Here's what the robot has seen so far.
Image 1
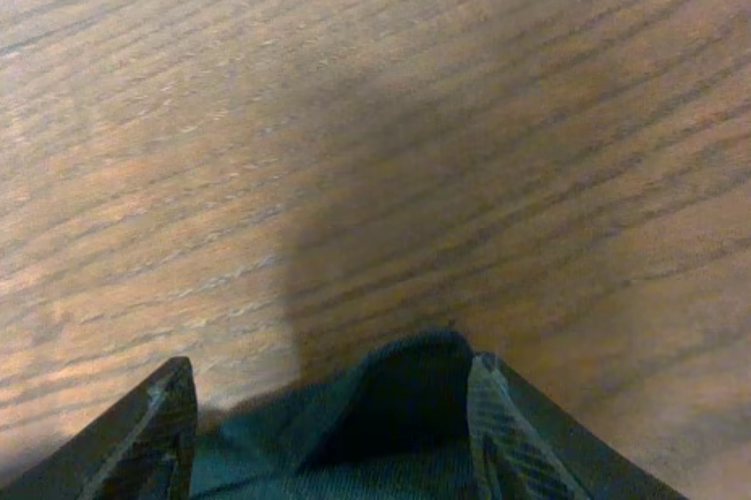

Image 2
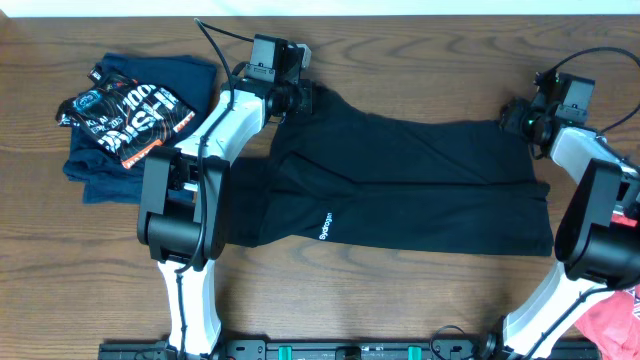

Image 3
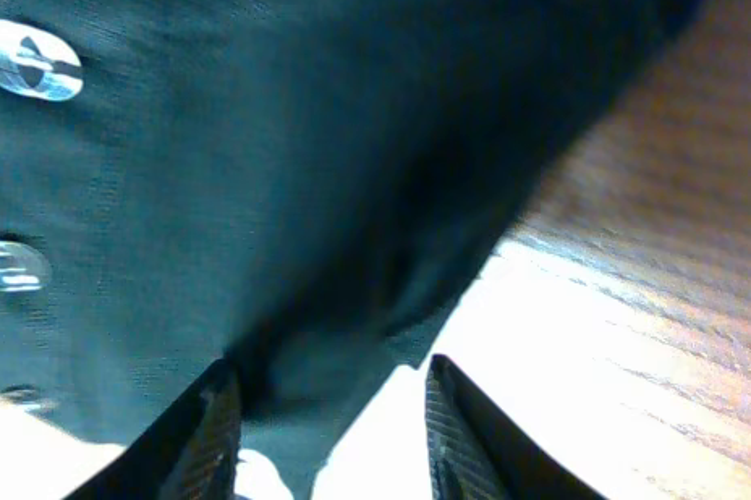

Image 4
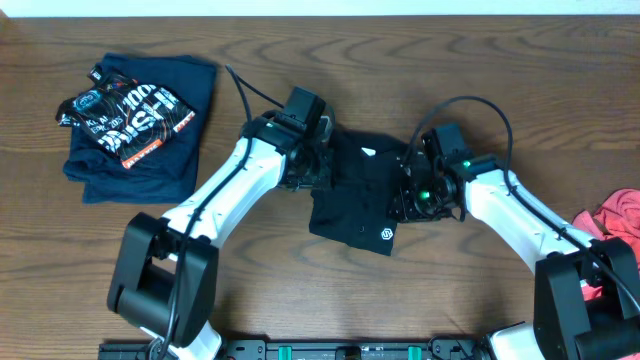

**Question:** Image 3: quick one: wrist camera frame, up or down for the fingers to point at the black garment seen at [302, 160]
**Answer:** Up.

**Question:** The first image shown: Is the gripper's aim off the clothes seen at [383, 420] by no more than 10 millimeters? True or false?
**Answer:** False.

